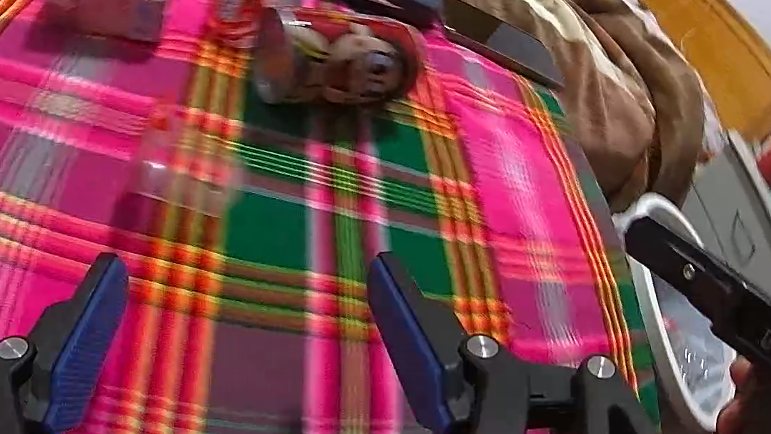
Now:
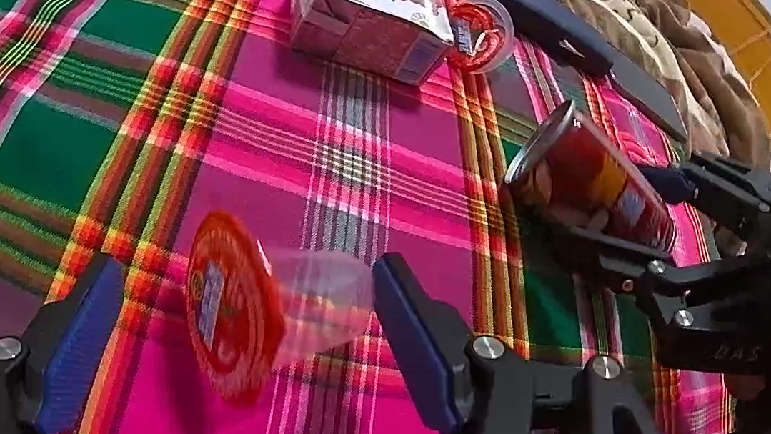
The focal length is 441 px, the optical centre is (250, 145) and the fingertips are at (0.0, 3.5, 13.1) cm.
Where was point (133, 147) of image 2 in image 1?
out of view
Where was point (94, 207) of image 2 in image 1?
out of view
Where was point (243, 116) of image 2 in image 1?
out of view
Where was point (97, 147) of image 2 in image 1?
out of view
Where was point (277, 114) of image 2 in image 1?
[14, 73]
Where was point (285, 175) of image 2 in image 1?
[5, 113]
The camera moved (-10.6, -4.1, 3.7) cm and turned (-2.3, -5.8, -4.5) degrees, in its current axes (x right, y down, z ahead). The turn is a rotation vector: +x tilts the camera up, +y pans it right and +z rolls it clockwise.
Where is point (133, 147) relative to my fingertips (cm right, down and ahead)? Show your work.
In image 1: out of view, so can't triangulate
Depth by eye ≈ 14.6 cm
Right of the camera = (x - centre x) * depth / focal length = (133 - 250) * 14.6 / 441 = -3.9 cm
Down from the camera = (y - centre y) * depth / focal length = (147 - 145) * 14.6 / 441 = 0.1 cm
Offset = (right, down, depth) - fingertips = (-3.9, 0.1, 14.6) - (0.0, 3.5, 13.1) = (-3.9, -3.4, 1.5) cm
Would the fingertips close on that exact spot? no
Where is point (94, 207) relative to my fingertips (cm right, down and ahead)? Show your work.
In image 1: out of view, so can't triangulate
Depth by eye ≈ 12.9 cm
Right of the camera ≈ -4.8 cm
Down from the camera ≈ 1.9 cm
Offset = (right, down, depth) - fingertips = (-4.8, 1.9, 12.9) - (0.0, 3.5, 13.1) = (-4.8, -1.6, -0.2) cm
Would the fingertips close on that exact spot? maybe
